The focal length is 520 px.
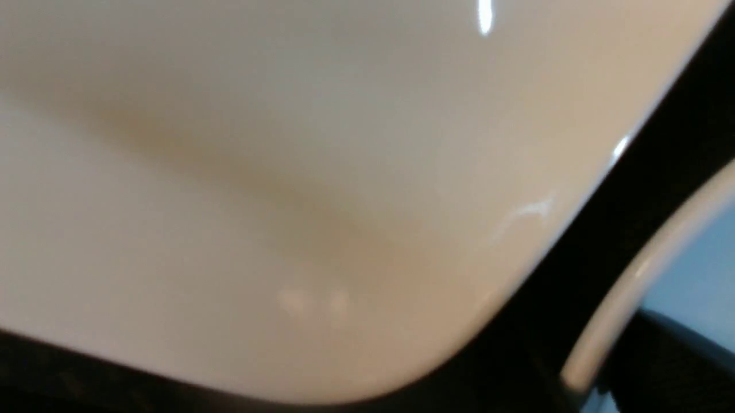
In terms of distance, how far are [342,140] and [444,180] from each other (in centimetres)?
2.1

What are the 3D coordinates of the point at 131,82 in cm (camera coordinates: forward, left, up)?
(9.1, 4.3, 2.3)

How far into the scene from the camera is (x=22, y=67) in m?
0.087

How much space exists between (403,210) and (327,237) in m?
0.016

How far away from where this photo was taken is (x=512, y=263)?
0.329 ft

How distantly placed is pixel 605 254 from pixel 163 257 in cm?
8.1

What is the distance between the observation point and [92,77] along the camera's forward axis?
90 mm

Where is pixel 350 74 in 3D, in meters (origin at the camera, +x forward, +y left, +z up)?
(0.092, 0.005, 0.025)

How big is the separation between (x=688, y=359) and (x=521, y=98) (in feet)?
0.167

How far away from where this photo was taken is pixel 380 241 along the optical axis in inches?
3.99

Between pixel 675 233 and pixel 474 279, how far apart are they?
36 millimetres

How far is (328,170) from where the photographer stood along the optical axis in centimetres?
9.8

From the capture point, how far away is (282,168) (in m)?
0.098

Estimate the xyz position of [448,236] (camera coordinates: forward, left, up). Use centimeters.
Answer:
(10.1, -1.4, -0.4)

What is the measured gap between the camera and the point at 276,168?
98 mm

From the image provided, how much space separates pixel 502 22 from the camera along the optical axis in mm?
88

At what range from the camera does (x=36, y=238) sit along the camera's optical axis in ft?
0.304
